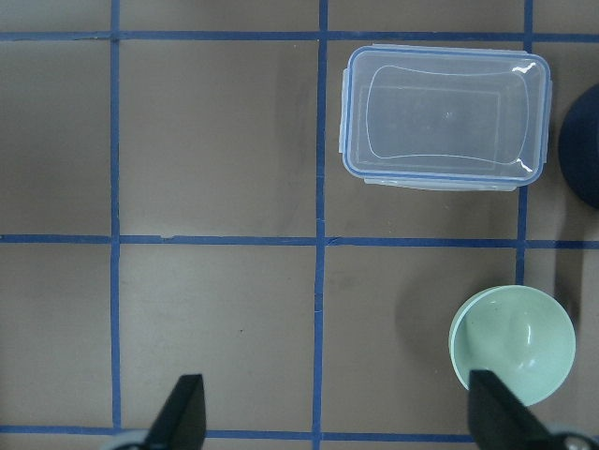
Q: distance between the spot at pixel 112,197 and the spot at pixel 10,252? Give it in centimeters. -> 14.4 centimeters
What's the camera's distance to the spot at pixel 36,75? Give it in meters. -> 0.510 meters
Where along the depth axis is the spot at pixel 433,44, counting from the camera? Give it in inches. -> 19.7 inches
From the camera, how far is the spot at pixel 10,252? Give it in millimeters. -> 523 millimeters
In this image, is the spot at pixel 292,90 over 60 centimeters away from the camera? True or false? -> False
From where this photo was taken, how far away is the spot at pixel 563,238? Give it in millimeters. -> 512 millimeters
